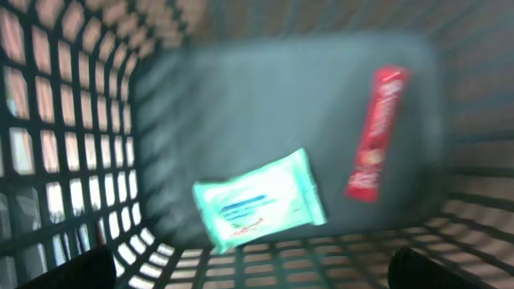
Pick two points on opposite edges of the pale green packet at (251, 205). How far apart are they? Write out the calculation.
Physical span ≈ 12.9 cm
Endpoints: (204, 220), (315, 185)
Span in the image = √((315 − 204)² + (220 − 185)²) = 116 px
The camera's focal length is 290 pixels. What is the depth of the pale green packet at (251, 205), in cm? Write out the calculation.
Depth = focal length × physical span / span in the image = 290 × 12.9 / 116 = 32.2 cm
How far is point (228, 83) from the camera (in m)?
0.336
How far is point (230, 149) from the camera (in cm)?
33.7
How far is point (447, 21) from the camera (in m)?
0.297
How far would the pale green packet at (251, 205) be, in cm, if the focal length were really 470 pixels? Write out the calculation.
Depth = focal length × physical span / span in the image = 470 × 12.9 / 116 = 52.3 cm
